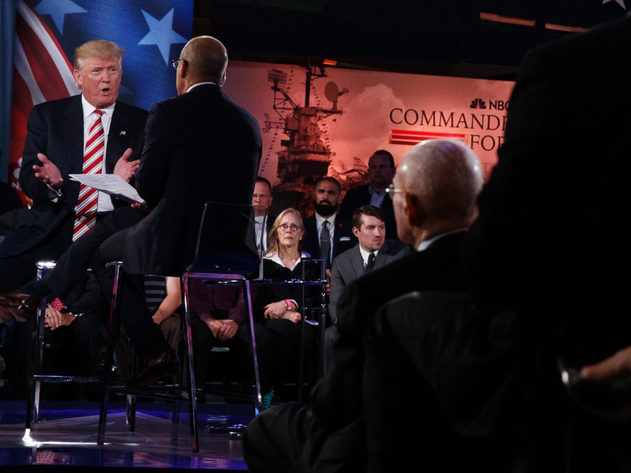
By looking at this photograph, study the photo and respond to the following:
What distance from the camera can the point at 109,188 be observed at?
490cm

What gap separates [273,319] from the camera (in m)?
8.04

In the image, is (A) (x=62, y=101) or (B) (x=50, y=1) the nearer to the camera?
(A) (x=62, y=101)

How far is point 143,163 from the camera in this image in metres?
5.03

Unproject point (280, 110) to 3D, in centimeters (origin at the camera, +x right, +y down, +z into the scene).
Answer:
(-27, -99, 1070)

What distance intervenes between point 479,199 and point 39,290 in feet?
13.0

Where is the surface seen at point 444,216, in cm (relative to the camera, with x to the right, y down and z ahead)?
(24, -4, 249)

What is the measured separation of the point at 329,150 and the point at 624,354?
9.26m

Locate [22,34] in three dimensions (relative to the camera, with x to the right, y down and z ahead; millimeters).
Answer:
(-1958, -1359, 9302)

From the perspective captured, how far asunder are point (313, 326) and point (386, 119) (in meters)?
3.37

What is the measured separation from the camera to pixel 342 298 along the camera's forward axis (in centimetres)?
238

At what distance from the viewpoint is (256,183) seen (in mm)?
9215

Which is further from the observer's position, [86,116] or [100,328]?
[100,328]

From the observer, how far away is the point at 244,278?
203 inches

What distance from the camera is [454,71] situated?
11577mm

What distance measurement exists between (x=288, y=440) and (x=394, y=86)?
8.54 metres

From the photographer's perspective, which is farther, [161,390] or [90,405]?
[90,405]

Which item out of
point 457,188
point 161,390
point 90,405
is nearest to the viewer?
point 457,188

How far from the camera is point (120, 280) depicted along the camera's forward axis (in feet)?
17.4

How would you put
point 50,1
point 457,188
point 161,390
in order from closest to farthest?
point 457,188 < point 161,390 < point 50,1

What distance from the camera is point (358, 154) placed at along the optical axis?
35.6 feet

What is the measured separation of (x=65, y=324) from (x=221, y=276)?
3.21 meters

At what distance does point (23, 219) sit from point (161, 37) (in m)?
3.74
